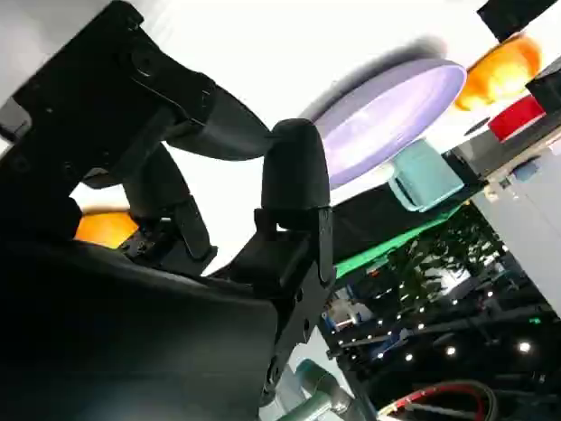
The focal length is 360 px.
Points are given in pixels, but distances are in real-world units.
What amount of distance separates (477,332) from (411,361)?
33.00 inches

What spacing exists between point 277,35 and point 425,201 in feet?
1.343

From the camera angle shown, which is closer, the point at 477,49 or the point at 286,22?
the point at 286,22

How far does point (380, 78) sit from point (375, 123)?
0.106 metres

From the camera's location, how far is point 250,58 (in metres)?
0.194

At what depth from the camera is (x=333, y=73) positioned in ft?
0.813

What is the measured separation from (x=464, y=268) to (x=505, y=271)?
0.417 m

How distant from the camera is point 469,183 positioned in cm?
115.3

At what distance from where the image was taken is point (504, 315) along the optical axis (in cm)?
385.7

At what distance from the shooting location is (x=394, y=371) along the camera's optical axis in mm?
4304

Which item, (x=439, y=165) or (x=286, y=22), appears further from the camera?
(x=439, y=165)

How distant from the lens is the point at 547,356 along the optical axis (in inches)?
130.26

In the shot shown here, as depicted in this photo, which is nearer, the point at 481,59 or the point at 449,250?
the point at 481,59

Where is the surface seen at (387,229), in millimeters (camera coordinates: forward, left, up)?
(1010, -304, -56)

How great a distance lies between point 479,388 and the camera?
3401 mm

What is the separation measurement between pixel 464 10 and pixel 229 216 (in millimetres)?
287

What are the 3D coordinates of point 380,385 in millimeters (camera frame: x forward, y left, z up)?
(4341, -1247, -2182)

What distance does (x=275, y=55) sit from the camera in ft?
0.661

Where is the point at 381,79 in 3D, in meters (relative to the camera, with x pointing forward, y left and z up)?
(0.258, -0.074, 0.095)

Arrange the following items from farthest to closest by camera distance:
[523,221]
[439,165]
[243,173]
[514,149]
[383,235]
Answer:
1. [523,221]
2. [514,149]
3. [383,235]
4. [439,165]
5. [243,173]

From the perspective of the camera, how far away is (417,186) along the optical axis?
53.2cm

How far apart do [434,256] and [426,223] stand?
3513 millimetres

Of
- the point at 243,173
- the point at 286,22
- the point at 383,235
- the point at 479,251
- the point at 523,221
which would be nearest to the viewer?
the point at 286,22
